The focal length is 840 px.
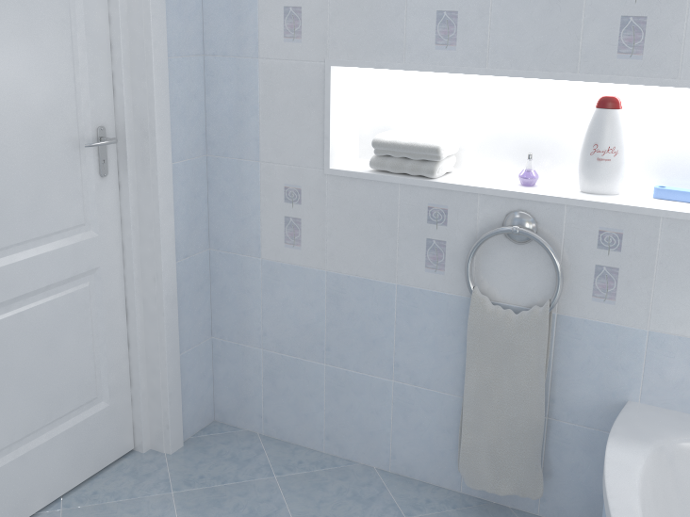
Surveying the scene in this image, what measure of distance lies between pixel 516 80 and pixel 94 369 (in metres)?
1.60

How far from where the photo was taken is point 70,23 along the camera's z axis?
2377 millimetres

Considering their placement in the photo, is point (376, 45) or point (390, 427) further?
point (390, 427)

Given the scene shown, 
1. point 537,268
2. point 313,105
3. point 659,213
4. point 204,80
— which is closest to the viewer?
point 659,213

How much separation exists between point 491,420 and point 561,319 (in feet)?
1.22

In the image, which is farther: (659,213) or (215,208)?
(215,208)

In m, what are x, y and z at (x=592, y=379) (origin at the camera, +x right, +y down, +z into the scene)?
(0.71, 0.35, 2.39)

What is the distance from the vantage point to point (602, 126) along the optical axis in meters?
2.27

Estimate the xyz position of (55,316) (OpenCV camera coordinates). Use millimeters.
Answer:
(-861, 173, 2509)

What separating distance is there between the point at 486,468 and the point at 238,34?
1.55 meters

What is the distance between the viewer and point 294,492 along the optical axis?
2692 millimetres

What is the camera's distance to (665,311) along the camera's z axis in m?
2.24

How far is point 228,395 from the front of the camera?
10.1ft

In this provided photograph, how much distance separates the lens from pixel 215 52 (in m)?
2.71

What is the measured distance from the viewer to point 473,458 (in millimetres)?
2535

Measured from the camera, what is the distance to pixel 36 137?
2337mm

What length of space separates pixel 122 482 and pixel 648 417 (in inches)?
64.6

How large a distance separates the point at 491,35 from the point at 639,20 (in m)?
0.39

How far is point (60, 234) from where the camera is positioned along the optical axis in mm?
2482

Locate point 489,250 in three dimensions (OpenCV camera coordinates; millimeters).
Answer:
(424, -22, 2438)

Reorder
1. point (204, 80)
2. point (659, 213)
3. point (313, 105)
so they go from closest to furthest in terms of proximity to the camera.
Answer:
1. point (659, 213)
2. point (313, 105)
3. point (204, 80)

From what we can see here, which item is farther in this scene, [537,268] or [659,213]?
[537,268]

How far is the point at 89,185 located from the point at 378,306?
968 millimetres
